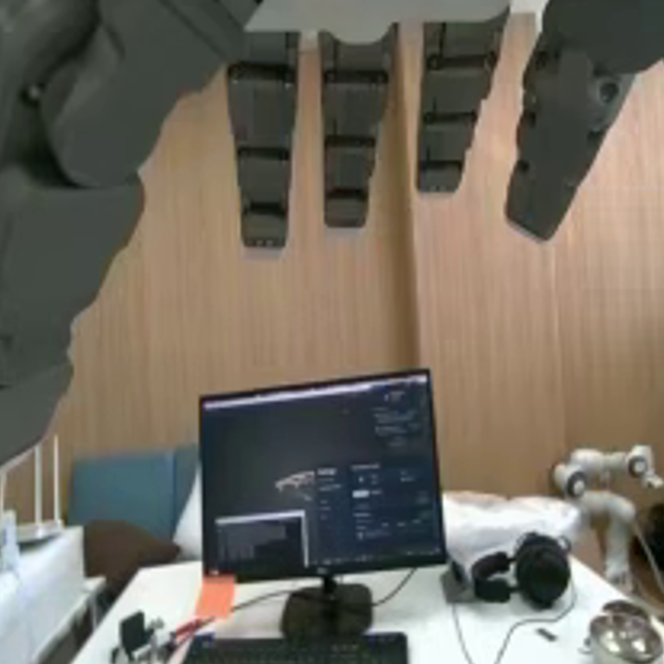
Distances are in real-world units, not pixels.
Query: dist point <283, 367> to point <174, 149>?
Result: It comes to 1.21 metres.
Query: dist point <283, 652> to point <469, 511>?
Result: It comes to 0.49 metres.
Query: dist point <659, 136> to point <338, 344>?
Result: It comes to 2.39 metres.
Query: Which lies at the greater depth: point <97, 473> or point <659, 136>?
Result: That would be point <659, 136>.
